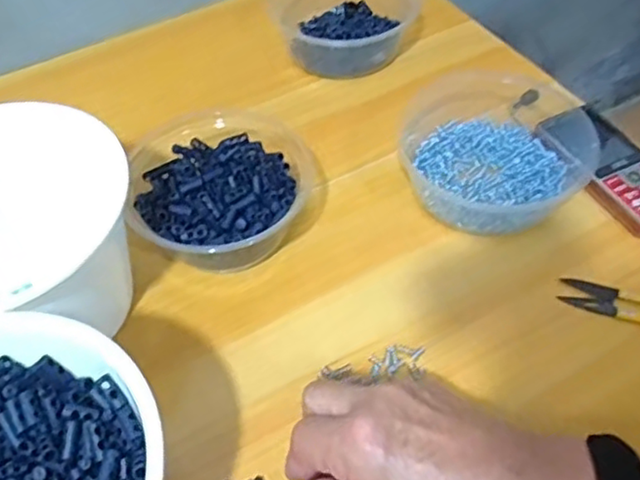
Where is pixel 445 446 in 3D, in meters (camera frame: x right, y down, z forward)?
(0.058, 0.096, 0.306)

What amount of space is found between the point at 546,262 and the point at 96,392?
1.047 ft

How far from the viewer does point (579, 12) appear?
1.06 m

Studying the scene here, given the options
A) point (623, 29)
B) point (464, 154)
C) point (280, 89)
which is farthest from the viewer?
point (623, 29)

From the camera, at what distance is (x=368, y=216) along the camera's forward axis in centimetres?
51.6

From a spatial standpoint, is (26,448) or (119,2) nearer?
(26,448)

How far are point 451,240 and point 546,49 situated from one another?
728 mm

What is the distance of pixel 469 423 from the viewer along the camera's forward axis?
1.057ft

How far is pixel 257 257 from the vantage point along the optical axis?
0.46 meters

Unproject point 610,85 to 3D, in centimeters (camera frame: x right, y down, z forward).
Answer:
(56.7, -30.3, 128.5)

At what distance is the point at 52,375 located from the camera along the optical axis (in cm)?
33.8

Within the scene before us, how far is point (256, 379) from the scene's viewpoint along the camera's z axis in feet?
1.40

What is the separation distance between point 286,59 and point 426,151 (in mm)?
182

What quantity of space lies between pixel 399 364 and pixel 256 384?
0.311 feet

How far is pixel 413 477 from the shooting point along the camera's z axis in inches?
11.71

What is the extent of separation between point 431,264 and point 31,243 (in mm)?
285

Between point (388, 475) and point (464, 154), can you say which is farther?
point (464, 154)

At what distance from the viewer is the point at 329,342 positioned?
1.464ft

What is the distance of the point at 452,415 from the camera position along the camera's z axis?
12.81 inches

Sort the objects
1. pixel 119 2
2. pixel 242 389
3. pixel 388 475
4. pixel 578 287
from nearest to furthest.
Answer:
1. pixel 388 475
2. pixel 242 389
3. pixel 578 287
4. pixel 119 2

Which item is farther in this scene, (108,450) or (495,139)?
(495,139)

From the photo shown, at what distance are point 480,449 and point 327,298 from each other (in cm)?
18.4

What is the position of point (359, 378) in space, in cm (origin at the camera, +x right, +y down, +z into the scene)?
(2.5, 8.9, 41.8)
